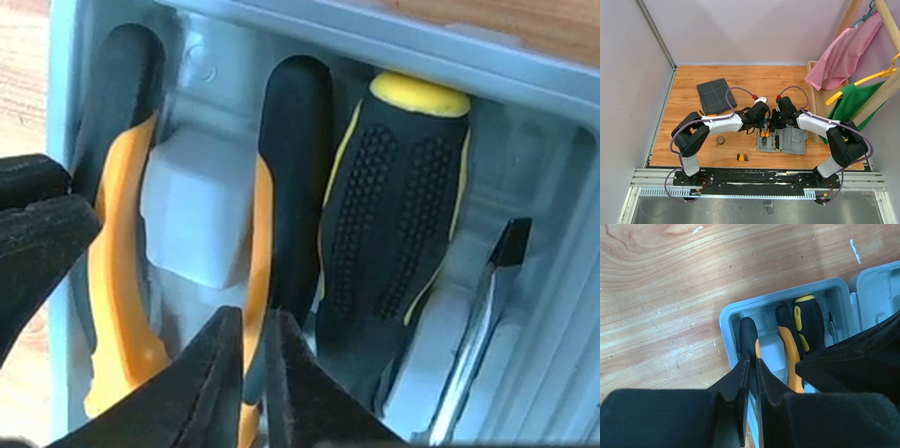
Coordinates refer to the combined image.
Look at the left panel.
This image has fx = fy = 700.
Which way is the orange-and-black pliers at pixel <125, 242> from the fingertips, left or right, and how far in cm?
=> Left by 3.0 centimeters
So if I just push forward from here, do I pass within 2 centimeters of the black-and-yellow screwdriver at pixel <405, 214>?
=> Nope
I need to line up with the thin blade at pixel <485, 320>. How far sideways in cm?
=> Right by 4.5 centimeters
